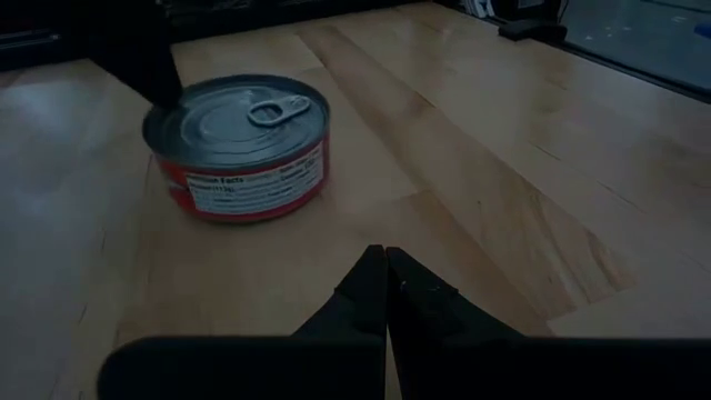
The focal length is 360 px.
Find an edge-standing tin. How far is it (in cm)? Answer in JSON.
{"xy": [238, 143], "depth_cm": 15.8}
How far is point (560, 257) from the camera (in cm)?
14.0
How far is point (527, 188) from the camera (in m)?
0.172
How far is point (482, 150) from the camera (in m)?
0.199
